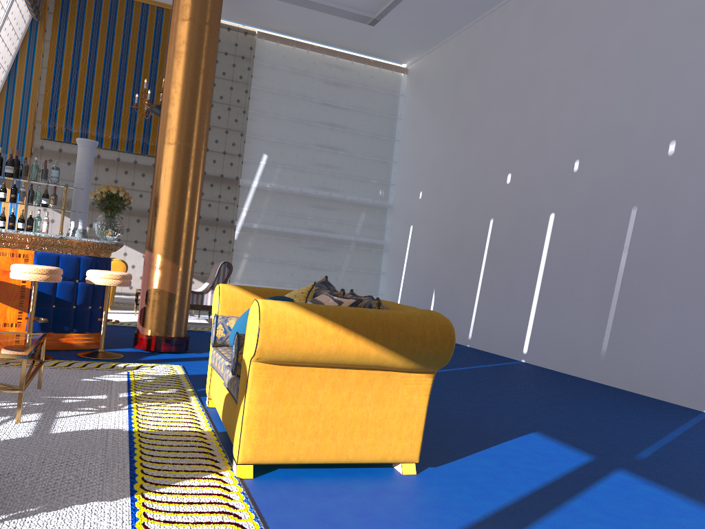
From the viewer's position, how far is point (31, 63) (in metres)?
11.2

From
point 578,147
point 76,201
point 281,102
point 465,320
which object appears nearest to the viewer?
point 76,201

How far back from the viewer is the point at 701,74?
6.52 m

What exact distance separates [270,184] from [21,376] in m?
9.77

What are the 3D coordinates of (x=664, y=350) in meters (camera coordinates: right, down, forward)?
(3.23, 0.86, 6.60)

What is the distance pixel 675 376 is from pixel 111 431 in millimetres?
5610

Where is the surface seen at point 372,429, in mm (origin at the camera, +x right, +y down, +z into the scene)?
(32, 784, 3023)

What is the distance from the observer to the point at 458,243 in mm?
10902

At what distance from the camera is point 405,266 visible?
12839mm

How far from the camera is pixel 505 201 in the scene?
9.68m

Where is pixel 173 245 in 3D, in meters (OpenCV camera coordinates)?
(-1.94, -0.26, 6.15)

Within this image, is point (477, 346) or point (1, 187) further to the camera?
point (477, 346)

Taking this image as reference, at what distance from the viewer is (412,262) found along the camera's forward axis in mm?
12556

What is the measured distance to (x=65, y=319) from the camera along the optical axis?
5715 mm

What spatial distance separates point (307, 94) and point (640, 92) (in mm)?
7435

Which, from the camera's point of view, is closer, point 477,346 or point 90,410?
point 90,410

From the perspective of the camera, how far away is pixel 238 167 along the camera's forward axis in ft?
41.5

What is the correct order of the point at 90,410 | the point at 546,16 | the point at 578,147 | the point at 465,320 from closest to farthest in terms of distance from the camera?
1. the point at 90,410
2. the point at 578,147
3. the point at 546,16
4. the point at 465,320

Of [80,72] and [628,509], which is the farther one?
[80,72]

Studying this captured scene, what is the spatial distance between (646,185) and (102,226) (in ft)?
19.5

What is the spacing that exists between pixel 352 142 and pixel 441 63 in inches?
99.8

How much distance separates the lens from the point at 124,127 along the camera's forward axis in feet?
38.3

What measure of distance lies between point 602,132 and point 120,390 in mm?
6471
